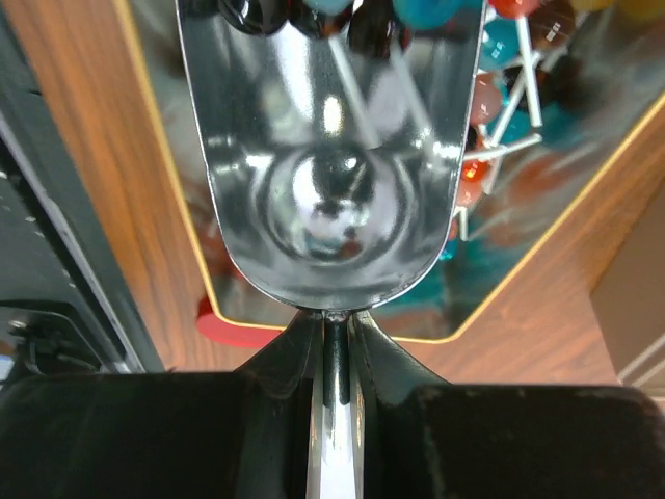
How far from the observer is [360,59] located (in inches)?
3.84

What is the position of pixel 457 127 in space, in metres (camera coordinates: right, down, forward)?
(0.030, -0.033, 0.103)

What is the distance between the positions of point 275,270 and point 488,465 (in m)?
0.09

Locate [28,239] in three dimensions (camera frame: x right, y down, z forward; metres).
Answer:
(-0.179, -0.009, 0.231)

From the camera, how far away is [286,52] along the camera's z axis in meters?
0.10

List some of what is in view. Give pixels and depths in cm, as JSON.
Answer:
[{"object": "shiny metal scoop", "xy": [327, 166], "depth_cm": 10.8}]

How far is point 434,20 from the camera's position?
3.65 inches

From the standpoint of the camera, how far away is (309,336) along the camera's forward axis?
0.351 ft

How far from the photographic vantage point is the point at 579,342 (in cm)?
31.5

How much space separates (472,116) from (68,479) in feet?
0.45

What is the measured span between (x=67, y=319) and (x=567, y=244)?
0.34m

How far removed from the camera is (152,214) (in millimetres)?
211

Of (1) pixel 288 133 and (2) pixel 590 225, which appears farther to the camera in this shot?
(2) pixel 590 225

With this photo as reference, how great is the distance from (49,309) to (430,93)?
312 millimetres

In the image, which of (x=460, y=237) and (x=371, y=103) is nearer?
(x=371, y=103)

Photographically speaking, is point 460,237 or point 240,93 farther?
point 460,237

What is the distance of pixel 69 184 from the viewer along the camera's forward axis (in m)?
0.22

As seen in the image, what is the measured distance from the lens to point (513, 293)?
258mm
